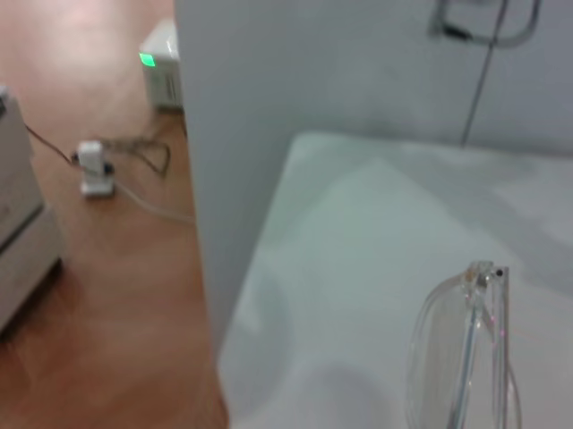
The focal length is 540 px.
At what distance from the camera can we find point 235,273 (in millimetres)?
993

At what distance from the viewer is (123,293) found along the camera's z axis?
1.788 m

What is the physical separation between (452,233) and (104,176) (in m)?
1.926

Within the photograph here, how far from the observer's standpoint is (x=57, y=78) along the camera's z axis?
297.1 centimetres

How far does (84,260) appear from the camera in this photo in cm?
190.0

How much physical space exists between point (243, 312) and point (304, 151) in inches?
11.48

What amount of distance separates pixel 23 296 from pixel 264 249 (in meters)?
1.416

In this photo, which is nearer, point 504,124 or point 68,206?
point 504,124

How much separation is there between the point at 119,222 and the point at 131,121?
2.579 ft

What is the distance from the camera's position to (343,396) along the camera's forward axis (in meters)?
0.426

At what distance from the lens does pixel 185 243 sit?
2.005 meters

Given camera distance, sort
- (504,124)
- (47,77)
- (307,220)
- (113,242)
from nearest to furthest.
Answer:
(307,220), (504,124), (113,242), (47,77)

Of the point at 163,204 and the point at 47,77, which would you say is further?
the point at 47,77

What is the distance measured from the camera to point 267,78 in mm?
729

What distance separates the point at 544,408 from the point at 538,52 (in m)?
0.427

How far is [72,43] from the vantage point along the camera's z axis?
3.339 metres

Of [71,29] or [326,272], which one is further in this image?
[71,29]

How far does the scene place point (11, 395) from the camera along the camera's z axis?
4.830 feet

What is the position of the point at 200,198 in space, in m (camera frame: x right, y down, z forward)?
(-0.150, -0.028, 0.888)

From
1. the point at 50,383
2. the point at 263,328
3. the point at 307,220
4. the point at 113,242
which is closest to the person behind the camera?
the point at 263,328

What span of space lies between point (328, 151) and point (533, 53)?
0.893ft

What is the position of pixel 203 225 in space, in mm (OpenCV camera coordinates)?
(-152, 17, 928)

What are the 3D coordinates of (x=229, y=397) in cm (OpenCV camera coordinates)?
(-4.9, 14.1, 42.1)
